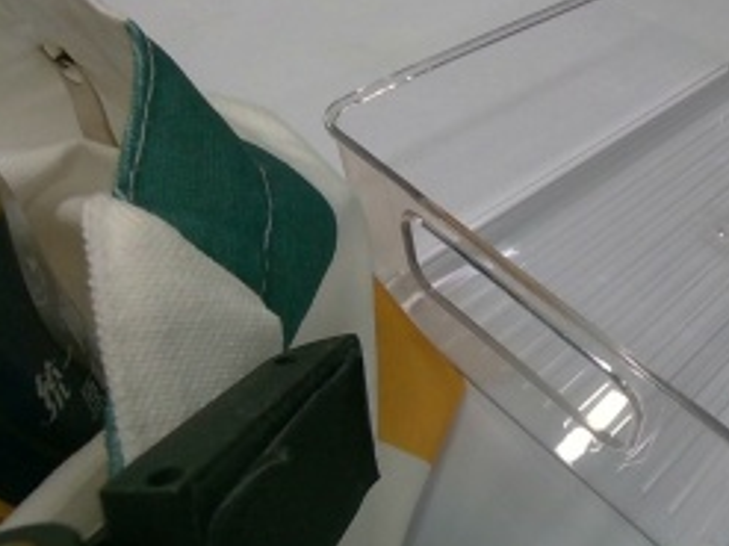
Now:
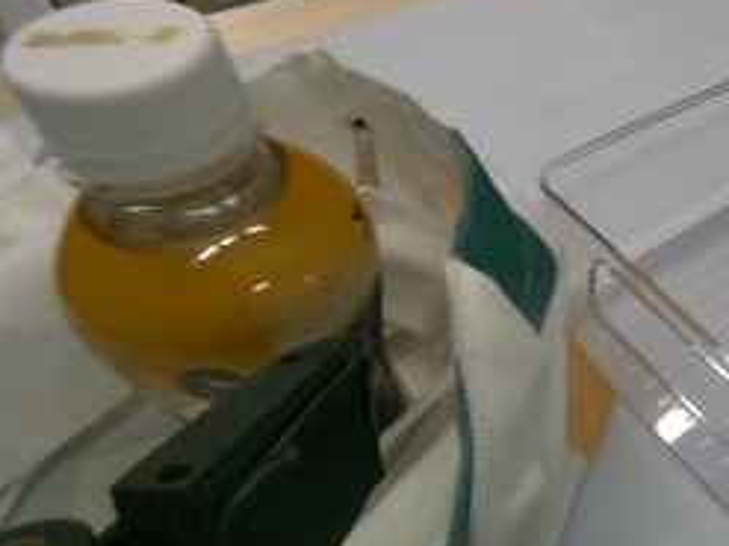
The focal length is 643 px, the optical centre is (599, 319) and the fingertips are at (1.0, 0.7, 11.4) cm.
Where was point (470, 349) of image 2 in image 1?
[115, 324]
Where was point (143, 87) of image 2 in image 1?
out of view
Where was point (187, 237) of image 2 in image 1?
out of view
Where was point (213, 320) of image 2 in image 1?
out of view
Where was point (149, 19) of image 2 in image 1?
out of view
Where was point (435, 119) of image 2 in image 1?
[105, 13]
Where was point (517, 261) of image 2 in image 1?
[248, 205]
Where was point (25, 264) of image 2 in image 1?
out of view
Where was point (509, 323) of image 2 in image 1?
[193, 280]
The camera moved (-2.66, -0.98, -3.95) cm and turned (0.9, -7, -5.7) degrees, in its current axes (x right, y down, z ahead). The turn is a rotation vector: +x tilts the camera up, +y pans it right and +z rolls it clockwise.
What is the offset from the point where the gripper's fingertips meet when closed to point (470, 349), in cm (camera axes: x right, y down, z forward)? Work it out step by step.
In image 1: (115, 324)
Lens distortion: small
Without the rotation = (115, 324) rotated by (-0.9, 7, 5.7) degrees = (229, 293)
Parallax in x = 229 − 470 = -241 px
Pixels from centre = 229 − 599 = -370 px
Depth = (focal length × move right − pixels from centre × move ahead) / parallax = (643 × (-2.66) − (-370) × (-3.95)) / (-241) = (-1710.38 − 1461.5) / (-241) = -3171.88 / (-241) = 13.2 cm
Right of the camera = (x − centre x) × depth / focal length = (470 − 599) × 13.2 / 643 = -2.6 cm
Down from the camera = (y − centre y) × depth / focal length = (349 − 319) × 13.2 / 643 = 0.6 cm
From the fingertips = (right, down, depth) − fingertips = (-2.6, 0.6, 13.2) − (1.0, 0.7, 11.4) = (-3.6, -0.1, 1.8) cm
If I closed now, would that point be between the fingertips? no
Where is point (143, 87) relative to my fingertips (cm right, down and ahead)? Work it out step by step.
In image 1: out of view, so can't triangulate
Depth ≈ 9.4 cm
Right of the camera = (x − centre x) × depth / focal length = (143 − 599) × 9.4 / 643 = -6.7 cm
Down from the camera = (y − centre y) × depth / focal length = (87 − 319) × 9.4 / 643 = -3.4 cm
From the fingertips = (right, down, depth) − fingertips = (-6.7, -3.4, 9.4) − (1.0, 0.7, 11.4) = (-7.7, -4.1, -2.0) cm
If I closed now, would that point be between the fingertips? no
